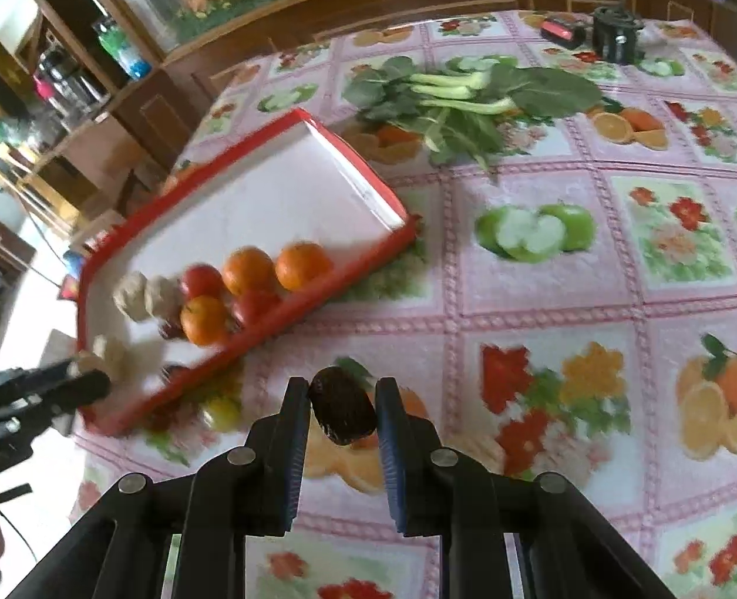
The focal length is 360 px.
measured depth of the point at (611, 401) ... 161 mm
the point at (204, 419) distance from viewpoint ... 226 mm
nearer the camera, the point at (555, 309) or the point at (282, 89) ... the point at (555, 309)
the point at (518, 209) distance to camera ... 231 mm
